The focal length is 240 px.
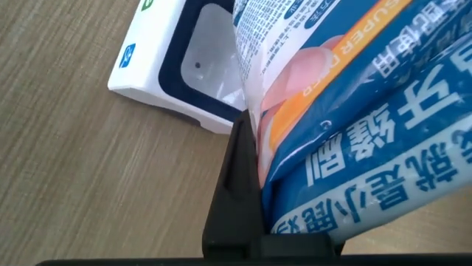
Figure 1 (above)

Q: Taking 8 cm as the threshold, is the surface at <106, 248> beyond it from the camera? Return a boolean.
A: True
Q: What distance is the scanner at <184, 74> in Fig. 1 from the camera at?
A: Approximately 14.5 cm.
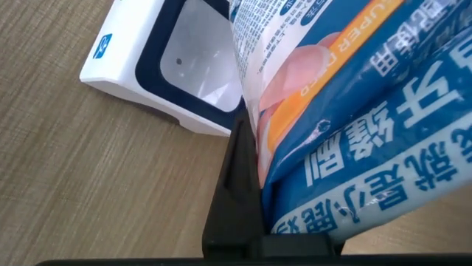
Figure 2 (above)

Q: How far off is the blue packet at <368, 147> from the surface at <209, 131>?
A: Approximately 14.7 cm.
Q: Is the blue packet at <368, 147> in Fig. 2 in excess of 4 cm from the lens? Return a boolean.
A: True
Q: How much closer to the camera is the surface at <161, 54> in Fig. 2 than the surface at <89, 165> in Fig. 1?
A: 3.0 cm.
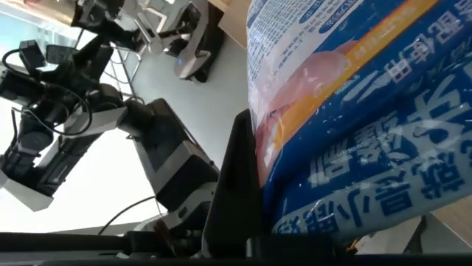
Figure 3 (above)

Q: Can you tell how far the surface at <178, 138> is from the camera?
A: Approximately 57.2 cm.
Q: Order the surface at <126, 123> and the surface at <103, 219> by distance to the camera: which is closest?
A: The surface at <126, 123>.
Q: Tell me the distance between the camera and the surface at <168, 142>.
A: Approximately 57.9 cm.
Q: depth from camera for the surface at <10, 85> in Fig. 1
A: Approximately 13.6 cm.
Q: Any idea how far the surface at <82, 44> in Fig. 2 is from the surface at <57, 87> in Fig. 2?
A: Approximately 3.2 cm.
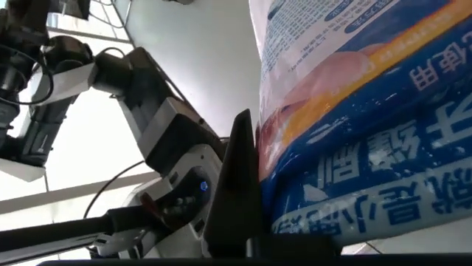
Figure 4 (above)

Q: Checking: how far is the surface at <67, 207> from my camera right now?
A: Approximately 144.1 cm.
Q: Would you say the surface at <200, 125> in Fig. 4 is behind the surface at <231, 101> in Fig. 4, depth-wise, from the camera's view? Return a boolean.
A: False
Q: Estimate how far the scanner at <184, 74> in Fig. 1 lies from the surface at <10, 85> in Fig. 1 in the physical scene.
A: Approximately 9.9 cm.
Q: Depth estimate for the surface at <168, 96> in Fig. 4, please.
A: Approximately 48.2 cm.
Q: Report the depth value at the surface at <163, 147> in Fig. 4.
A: Approximately 45.7 cm.
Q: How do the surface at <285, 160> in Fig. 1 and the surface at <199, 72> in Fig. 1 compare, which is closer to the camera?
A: The surface at <285, 160> in Fig. 1.
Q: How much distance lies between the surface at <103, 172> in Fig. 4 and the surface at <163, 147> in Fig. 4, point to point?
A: Approximately 150.4 cm.
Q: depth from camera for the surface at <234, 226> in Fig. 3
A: Approximately 6.9 cm.
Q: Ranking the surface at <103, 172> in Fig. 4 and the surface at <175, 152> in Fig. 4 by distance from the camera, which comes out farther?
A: The surface at <103, 172> in Fig. 4.
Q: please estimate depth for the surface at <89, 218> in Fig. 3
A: Approximately 162.2 cm.
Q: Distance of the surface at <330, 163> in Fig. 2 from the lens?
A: Approximately 6.2 cm.
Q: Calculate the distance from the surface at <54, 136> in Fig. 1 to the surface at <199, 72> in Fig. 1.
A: Approximately 10.0 cm.
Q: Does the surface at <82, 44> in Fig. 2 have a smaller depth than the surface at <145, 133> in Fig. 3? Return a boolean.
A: True
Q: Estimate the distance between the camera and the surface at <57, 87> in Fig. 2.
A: Approximately 14.9 cm.
